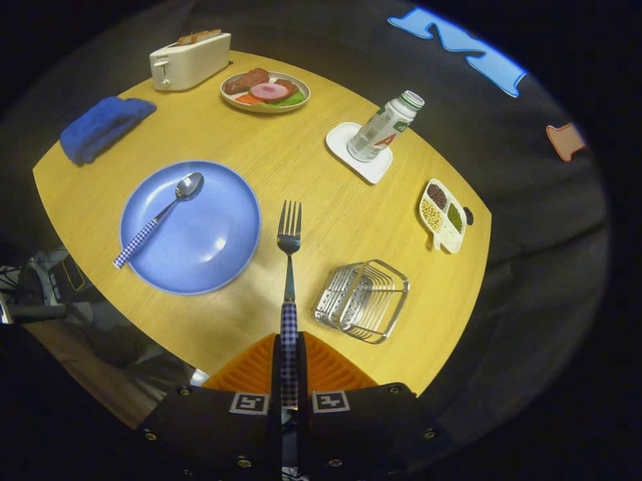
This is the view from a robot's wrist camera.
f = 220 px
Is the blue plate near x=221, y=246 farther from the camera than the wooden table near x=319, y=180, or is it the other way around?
The wooden table
